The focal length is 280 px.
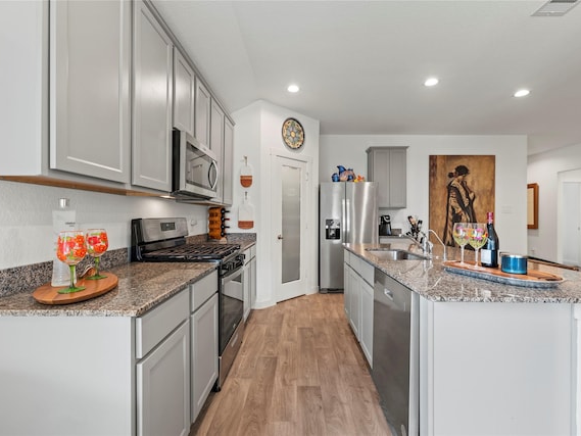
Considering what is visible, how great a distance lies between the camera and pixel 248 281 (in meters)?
2.92

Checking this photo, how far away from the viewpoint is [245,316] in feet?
8.94

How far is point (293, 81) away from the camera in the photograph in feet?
10.3

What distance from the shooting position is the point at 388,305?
4.96 feet

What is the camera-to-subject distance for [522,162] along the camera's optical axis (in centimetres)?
515

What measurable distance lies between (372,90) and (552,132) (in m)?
4.12

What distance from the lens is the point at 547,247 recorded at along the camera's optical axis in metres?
6.50

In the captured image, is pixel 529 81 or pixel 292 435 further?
pixel 529 81

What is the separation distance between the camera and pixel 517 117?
4.29 meters

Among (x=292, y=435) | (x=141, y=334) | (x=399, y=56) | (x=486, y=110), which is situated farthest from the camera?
(x=486, y=110)

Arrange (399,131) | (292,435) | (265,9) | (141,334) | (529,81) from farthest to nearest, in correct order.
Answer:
(399,131), (529,81), (265,9), (292,435), (141,334)

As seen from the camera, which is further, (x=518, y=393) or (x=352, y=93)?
(x=352, y=93)

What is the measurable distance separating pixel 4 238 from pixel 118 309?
62cm

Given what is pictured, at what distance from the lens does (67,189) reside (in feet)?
4.39

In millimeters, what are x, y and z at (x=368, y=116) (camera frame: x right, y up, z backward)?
(1183, 1542, -4242)

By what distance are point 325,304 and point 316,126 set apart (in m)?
2.68

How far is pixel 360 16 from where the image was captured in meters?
2.09

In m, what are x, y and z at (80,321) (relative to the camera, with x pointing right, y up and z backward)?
(-0.67, -0.33, -0.88)

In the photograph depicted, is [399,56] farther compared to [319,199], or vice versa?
[319,199]

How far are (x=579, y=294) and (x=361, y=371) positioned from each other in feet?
4.72

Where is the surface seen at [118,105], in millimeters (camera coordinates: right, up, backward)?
(-781, 511, -1257)

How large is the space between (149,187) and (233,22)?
1.43 m

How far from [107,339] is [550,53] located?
3.96m
